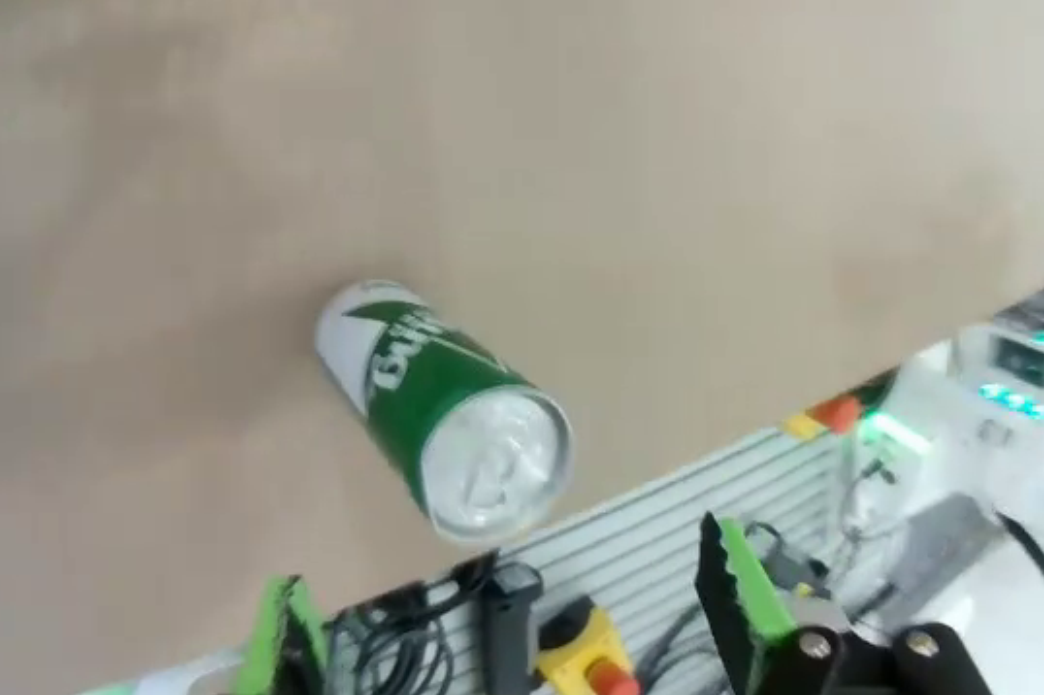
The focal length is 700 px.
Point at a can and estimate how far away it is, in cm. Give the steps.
Location: (478, 443)
Edge pixels: (380, 446), (505, 363)
Span in the image = √((505 - 380)² + (446 - 363)²) = 150 px
Real span ≈ 4.7 cm
Distance = focal length · real span / span in the image = 700 · 4.7 / 150 = 21.9 cm
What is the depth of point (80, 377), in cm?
25.7
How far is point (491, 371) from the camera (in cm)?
20.9
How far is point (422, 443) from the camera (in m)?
0.195
